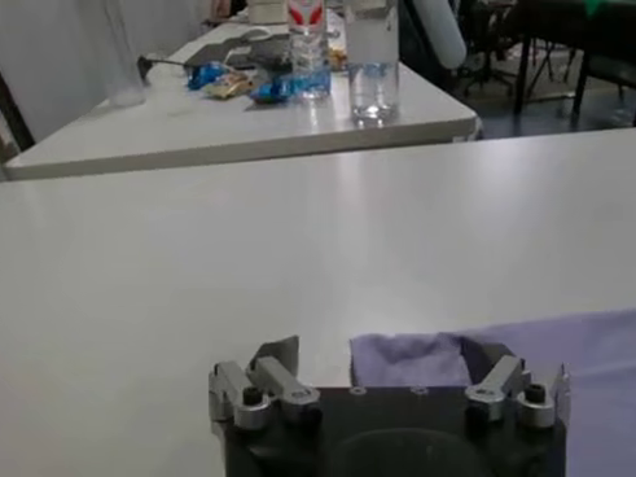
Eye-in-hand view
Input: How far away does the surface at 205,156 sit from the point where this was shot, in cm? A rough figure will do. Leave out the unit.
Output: 54
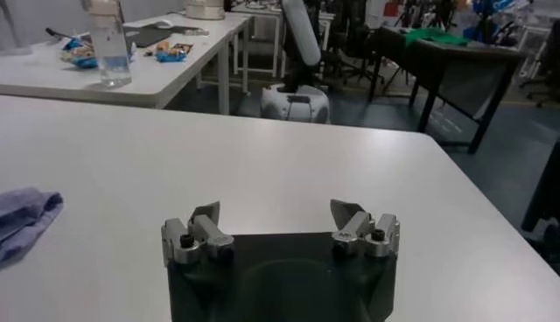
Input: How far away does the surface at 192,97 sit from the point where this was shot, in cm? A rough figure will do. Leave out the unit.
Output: 289
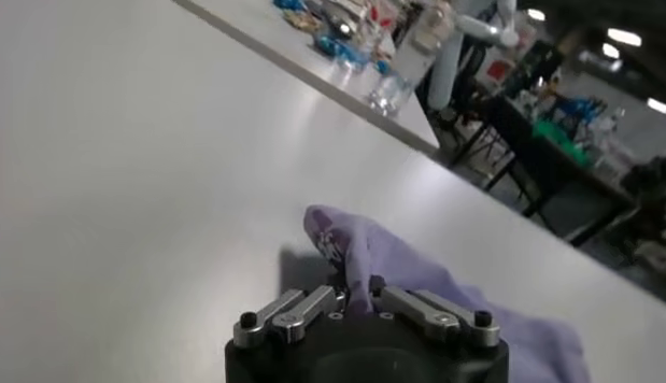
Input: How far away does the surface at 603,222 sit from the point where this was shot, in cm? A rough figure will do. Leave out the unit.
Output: 232
